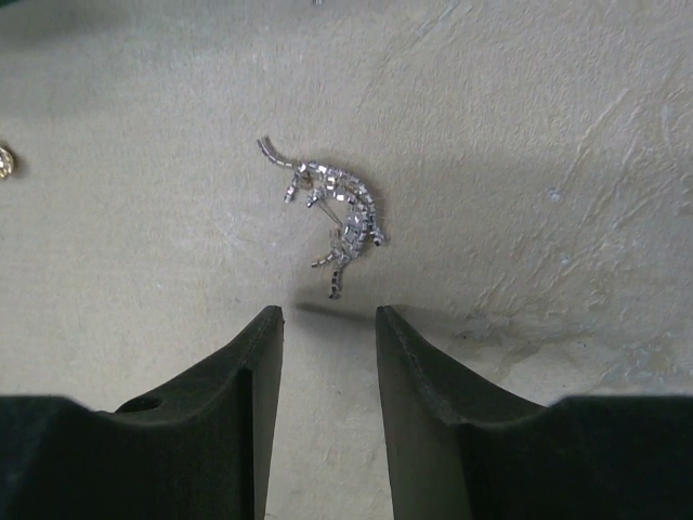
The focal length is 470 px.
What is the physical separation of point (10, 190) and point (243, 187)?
8.9cm

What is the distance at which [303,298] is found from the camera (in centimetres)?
15.7

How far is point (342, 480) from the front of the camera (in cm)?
18.9

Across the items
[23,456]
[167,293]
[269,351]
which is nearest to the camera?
[23,456]

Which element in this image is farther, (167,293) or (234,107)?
(167,293)

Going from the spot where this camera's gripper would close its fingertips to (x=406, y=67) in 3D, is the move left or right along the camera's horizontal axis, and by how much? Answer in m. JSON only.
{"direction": "right", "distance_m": 0.021}

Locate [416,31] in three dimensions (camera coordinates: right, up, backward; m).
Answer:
(0.017, 0.057, -0.119)

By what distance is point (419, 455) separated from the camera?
0.07m

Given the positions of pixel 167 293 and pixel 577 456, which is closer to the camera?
pixel 577 456

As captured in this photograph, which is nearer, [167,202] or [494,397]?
[494,397]

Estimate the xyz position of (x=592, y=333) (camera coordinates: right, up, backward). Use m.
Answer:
(0.074, -0.022, -0.142)

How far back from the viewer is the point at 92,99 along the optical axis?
14.2 cm

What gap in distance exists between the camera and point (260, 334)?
0.11 metres

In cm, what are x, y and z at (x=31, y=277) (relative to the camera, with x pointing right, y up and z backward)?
(-12.2, -0.7, -17.7)

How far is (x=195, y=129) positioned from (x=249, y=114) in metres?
0.02

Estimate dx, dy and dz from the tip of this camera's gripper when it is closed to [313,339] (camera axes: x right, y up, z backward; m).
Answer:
(-0.006, -0.010, -0.014)

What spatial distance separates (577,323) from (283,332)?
0.09 meters

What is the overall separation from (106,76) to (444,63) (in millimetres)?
98

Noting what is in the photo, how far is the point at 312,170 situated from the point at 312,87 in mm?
23

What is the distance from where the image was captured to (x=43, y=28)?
13.6 cm

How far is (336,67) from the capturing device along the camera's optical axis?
0.413 feet

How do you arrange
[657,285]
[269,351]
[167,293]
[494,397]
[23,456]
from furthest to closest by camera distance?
[167,293], [657,285], [269,351], [494,397], [23,456]

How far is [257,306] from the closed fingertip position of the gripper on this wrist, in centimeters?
2.8

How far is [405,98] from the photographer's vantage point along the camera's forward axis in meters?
0.13

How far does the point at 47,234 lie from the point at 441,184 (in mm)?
140

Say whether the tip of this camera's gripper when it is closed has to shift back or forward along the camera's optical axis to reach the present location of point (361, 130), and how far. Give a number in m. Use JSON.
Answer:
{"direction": "back", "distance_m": 0.018}

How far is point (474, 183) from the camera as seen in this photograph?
5.17 inches
